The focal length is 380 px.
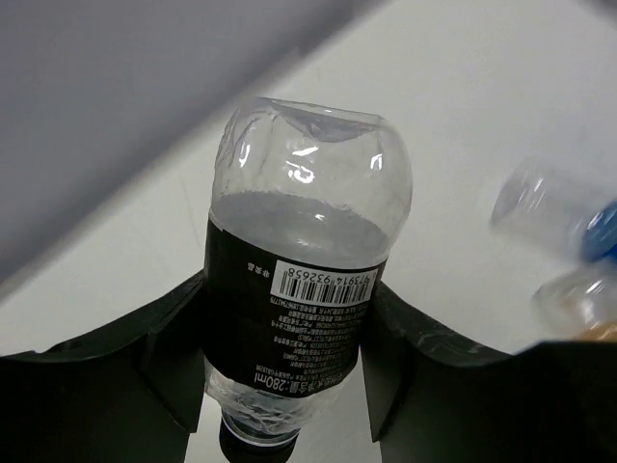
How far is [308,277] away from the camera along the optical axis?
0.10 m

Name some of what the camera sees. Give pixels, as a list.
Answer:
- clear black-labelled bottle (294, 290)

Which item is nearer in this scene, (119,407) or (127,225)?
(119,407)

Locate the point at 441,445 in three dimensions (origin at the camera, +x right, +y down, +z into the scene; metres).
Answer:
(0.023, 0.035, 0.062)

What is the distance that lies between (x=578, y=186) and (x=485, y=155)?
3.99 inches

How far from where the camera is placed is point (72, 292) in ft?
1.28

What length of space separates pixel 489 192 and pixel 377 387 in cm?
36.0

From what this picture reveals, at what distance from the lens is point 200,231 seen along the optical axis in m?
0.40

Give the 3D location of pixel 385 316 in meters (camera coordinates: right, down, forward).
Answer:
(0.021, 0.021, 0.095)

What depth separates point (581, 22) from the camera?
0.46 m

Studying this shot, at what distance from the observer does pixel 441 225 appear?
393 mm

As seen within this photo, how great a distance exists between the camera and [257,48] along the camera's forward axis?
1.412ft

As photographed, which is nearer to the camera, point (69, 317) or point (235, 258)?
point (235, 258)

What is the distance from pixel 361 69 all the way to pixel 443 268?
25.0cm

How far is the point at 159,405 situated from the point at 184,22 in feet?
1.14

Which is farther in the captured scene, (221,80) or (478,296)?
(221,80)

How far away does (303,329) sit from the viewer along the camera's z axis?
0.341 feet

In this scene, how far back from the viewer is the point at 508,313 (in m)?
0.37
